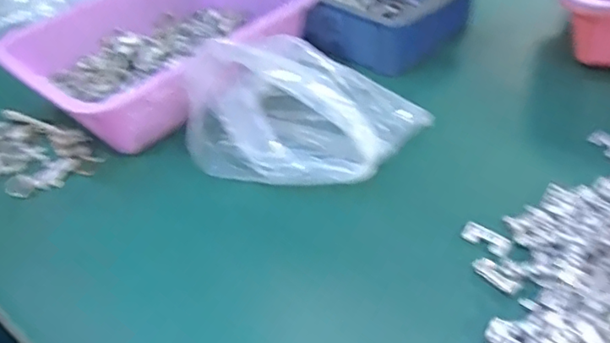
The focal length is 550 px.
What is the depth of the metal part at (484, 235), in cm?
42.4
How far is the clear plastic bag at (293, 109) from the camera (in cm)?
50.3
